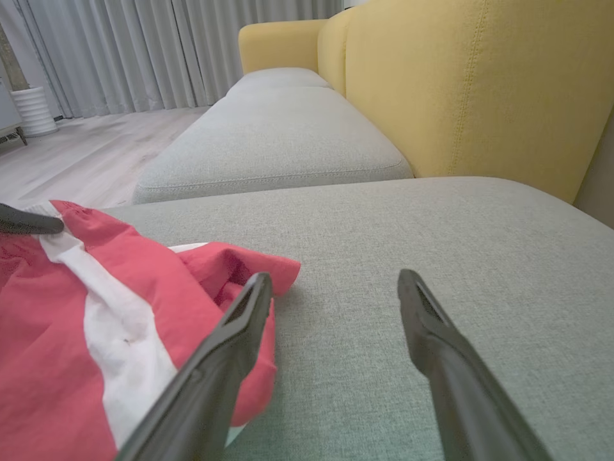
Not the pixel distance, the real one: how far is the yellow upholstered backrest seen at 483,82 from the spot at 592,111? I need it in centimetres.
20.7
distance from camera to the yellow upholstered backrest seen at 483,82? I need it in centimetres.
49.1
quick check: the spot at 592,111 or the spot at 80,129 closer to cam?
spot at 592,111
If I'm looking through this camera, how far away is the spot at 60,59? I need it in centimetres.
316.9
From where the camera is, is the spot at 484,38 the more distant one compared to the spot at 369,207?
Yep.
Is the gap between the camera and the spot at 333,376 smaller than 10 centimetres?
Nope.
